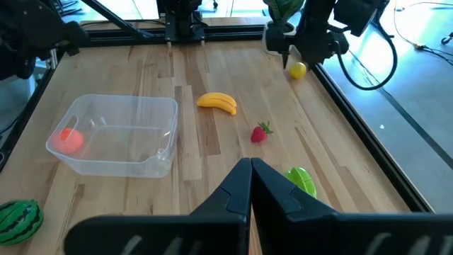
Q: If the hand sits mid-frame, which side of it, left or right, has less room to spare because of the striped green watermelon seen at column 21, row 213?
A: left
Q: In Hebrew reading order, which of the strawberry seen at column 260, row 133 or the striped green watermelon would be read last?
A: the striped green watermelon
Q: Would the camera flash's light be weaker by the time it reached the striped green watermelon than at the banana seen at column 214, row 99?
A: no
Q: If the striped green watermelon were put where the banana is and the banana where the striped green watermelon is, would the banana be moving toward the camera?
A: yes
